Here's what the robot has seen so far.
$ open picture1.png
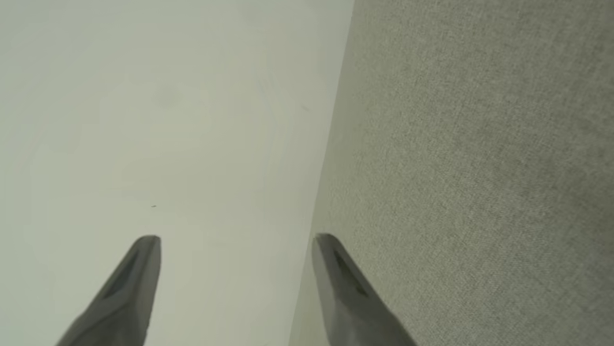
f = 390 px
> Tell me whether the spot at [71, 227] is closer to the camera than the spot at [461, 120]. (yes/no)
no
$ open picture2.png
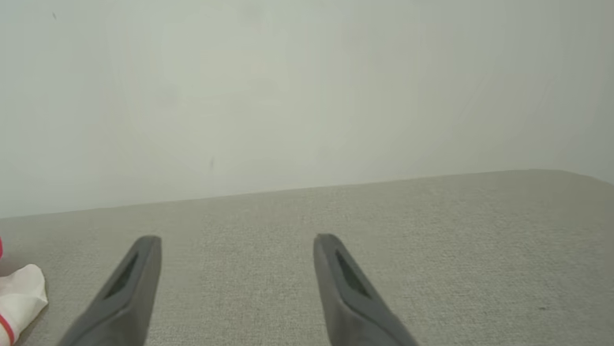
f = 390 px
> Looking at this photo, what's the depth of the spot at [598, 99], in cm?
61.6
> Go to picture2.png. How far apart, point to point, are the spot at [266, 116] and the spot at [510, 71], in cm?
34.3
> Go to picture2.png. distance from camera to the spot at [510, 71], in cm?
59.6
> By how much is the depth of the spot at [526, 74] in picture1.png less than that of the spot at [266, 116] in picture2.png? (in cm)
41.3
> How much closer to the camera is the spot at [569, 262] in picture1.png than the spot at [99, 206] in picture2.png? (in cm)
45.9
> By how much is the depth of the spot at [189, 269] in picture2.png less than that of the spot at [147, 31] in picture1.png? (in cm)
22.4
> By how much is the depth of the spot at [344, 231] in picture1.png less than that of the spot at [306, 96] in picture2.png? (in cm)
22.8
